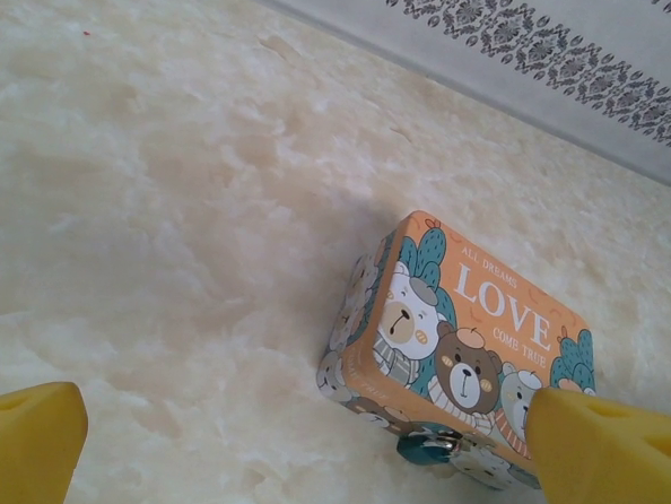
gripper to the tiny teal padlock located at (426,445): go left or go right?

Right, as far as I can tell.

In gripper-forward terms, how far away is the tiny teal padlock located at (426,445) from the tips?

The tiny teal padlock located at (426,445): 128 millimeters.

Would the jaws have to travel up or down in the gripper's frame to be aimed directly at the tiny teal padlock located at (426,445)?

It's down.

